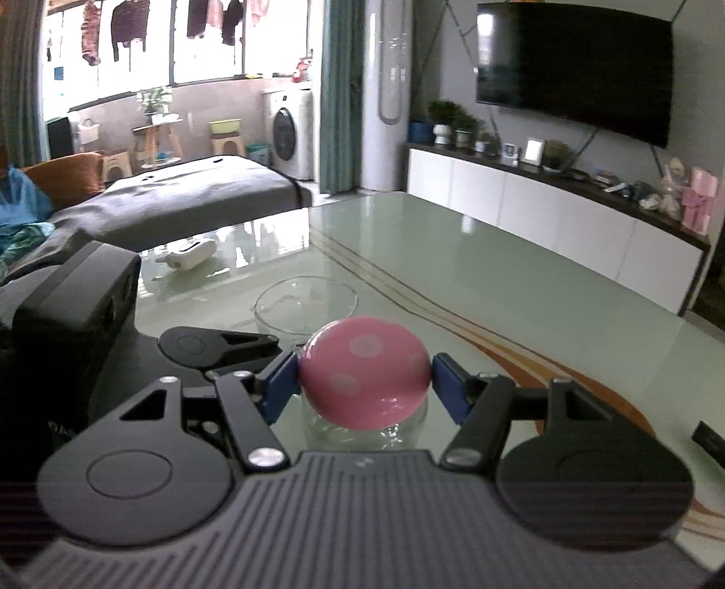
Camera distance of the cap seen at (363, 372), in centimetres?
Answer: 12.0cm
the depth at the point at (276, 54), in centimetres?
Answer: 277.7cm
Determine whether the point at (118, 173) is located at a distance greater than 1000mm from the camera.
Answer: Yes
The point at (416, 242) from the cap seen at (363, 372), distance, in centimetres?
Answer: 44.6cm
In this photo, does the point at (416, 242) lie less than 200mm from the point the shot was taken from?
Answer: No
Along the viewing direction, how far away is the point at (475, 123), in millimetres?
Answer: 1964mm
